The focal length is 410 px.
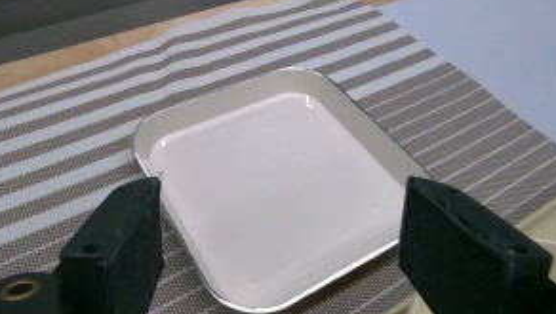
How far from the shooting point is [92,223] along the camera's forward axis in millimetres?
75

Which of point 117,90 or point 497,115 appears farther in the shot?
point 497,115

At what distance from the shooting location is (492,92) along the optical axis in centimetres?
35.0

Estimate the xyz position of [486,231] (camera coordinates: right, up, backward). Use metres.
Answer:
(0.039, -0.014, -0.080)

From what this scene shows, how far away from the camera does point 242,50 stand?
1.152 ft

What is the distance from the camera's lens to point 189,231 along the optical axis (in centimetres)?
23.1

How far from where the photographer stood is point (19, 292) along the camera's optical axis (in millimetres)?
63

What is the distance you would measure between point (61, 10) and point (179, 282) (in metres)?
1.492

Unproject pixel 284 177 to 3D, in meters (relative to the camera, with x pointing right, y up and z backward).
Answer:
(0.004, -0.014, -0.266)

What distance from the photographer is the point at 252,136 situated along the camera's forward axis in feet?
0.940

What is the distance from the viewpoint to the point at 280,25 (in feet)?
1.250

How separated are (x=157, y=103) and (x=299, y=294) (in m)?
0.174

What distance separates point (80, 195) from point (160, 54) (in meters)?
0.148

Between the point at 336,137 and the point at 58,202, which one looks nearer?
the point at 58,202

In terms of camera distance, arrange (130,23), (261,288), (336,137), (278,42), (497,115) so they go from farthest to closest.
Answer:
(130,23) → (278,42) → (497,115) → (336,137) → (261,288)

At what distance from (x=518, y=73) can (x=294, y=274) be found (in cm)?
28.0

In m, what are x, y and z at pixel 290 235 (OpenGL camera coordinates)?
(0.007, -0.045, -0.238)

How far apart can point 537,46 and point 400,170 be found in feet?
0.761

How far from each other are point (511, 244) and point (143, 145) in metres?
0.229

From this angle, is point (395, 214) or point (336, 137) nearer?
point (395, 214)

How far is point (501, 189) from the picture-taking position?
0.928ft

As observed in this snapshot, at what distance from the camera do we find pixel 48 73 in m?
0.327

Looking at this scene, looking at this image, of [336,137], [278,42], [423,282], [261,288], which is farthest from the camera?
[278,42]
